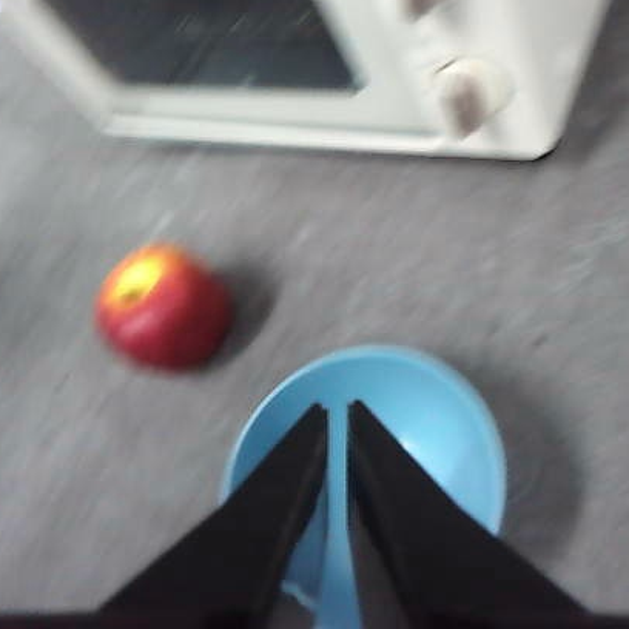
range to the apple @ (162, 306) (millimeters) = 375
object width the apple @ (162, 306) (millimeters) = 74
